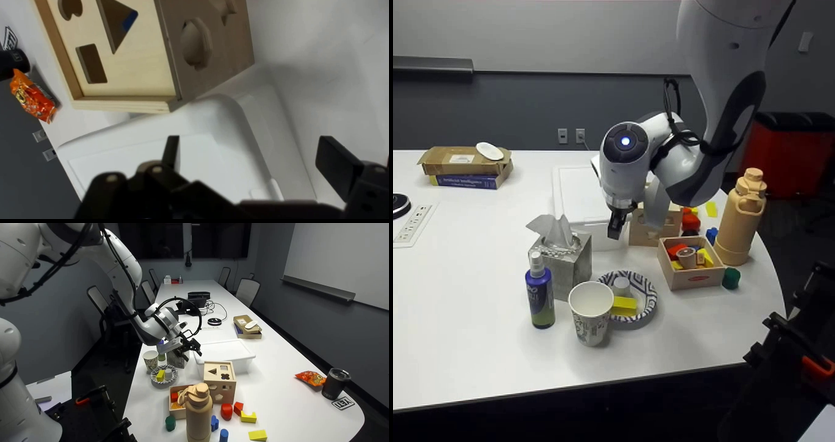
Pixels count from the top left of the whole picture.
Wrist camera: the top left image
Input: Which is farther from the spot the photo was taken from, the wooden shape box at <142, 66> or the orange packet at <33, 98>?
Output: The orange packet is farther.
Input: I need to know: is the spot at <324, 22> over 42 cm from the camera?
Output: no
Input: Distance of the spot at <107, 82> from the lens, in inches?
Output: It's 9.1 in away.
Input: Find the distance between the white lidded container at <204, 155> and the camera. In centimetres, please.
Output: Approximately 19.7 cm.
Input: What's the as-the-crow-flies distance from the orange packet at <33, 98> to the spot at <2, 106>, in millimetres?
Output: Around 1255 mm.
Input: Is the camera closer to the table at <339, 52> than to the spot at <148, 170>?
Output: no
